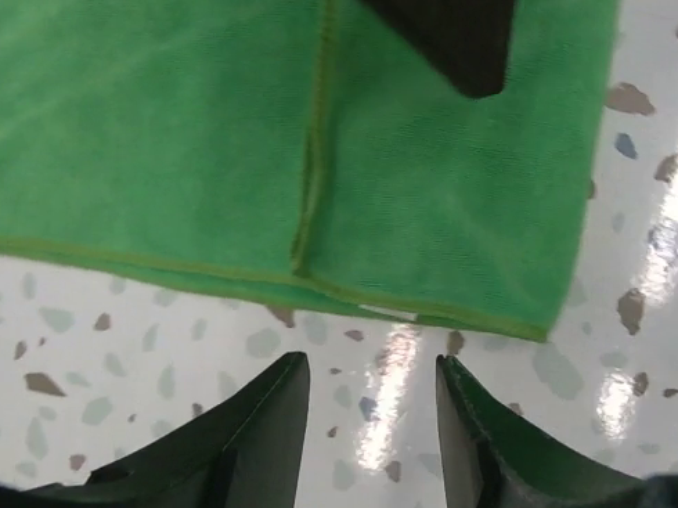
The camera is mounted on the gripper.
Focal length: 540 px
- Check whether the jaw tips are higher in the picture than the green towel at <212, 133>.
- No.
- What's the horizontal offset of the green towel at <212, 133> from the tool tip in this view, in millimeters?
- Left by 81mm.
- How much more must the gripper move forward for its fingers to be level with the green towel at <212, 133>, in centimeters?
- Approximately 14.3cm.
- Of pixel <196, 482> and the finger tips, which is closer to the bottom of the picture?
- Pixel <196, 482>.
